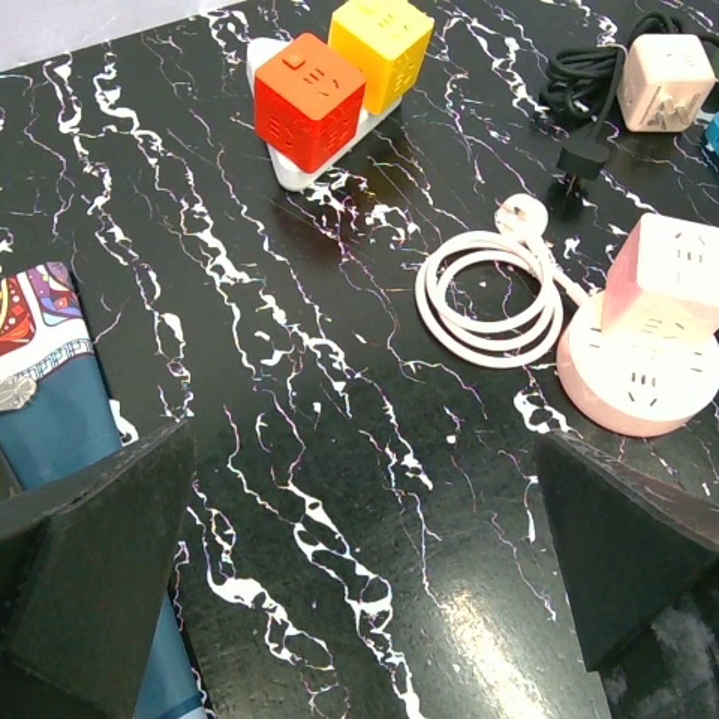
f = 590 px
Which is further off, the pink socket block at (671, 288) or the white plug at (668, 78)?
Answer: The white plug.
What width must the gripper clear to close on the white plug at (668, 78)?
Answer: Around 7.4 cm.
